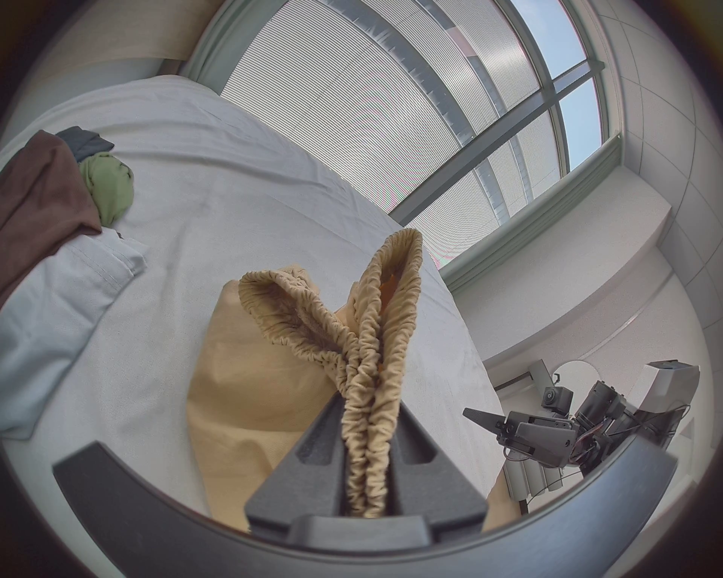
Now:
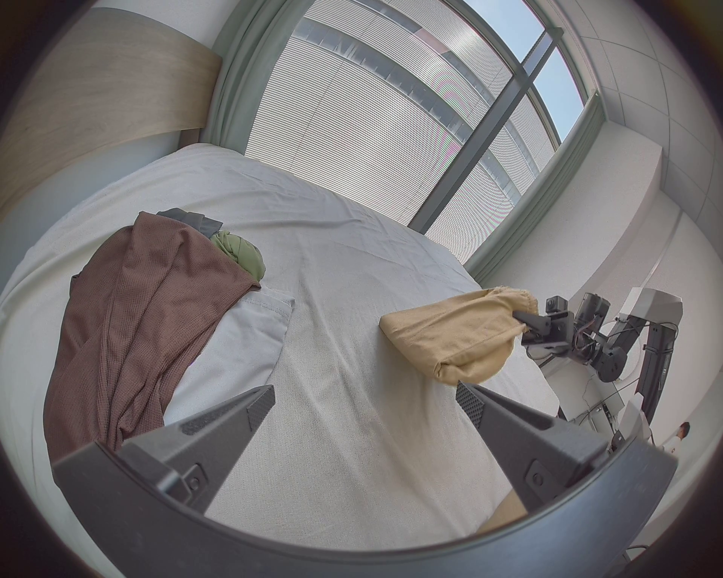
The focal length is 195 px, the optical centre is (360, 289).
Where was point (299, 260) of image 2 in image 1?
[196, 207]
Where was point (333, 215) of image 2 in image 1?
[291, 171]
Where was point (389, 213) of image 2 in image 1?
[371, 198]
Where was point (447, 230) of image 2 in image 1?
[426, 231]
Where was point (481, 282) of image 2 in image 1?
[453, 292]
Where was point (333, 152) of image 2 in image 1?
[321, 111]
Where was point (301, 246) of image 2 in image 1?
[214, 190]
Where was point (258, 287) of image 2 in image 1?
[95, 230]
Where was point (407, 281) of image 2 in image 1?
[360, 269]
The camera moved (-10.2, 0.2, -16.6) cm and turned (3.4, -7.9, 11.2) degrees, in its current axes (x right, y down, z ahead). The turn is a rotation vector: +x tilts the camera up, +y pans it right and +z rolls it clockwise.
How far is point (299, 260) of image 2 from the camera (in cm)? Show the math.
Match in image 1: (196, 207)
Lens distortion: too large to triangulate
Depth by eye ≈ 44.9 cm
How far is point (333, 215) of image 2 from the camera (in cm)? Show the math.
Match in image 1: (291, 171)
Lens distortion: too large to triangulate
Depth by eye ≈ 78.1 cm
